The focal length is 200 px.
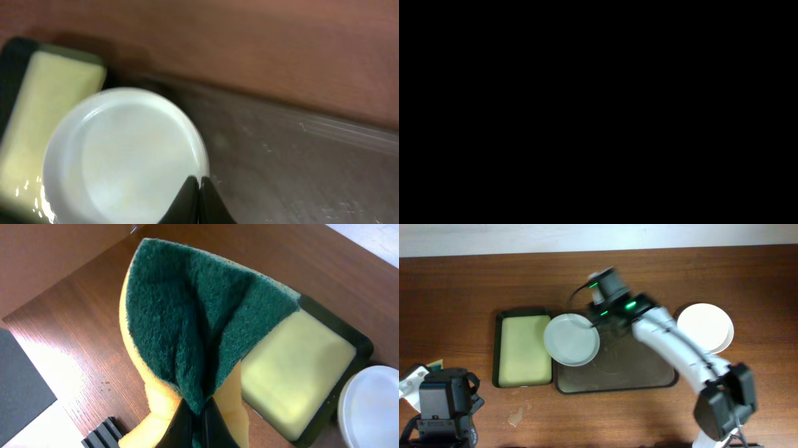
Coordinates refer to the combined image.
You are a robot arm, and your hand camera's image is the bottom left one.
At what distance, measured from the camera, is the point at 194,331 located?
0.09m

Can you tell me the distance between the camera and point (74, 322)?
0.46 m

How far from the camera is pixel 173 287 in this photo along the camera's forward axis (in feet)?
0.28

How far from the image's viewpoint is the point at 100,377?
1.374ft

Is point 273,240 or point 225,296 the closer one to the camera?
point 225,296

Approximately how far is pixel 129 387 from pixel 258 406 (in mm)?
259

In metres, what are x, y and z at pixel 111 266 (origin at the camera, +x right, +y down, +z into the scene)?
(-0.226, -0.182, 0.518)

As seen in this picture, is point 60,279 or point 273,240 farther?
point 273,240

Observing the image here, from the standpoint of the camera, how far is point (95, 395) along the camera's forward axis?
15.98 inches

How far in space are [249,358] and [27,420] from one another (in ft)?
4.49

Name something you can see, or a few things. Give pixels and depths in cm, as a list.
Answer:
- folded sponge (194,330): 8.8 cm

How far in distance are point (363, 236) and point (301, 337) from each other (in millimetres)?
357

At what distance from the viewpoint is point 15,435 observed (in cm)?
110.8

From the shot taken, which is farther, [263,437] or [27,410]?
[27,410]

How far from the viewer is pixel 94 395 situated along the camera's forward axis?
0.41 meters

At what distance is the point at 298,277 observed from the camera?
51.2 centimetres

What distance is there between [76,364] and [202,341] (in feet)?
1.42

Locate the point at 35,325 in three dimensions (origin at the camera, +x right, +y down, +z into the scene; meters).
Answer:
(-0.376, -0.026, 0.459)
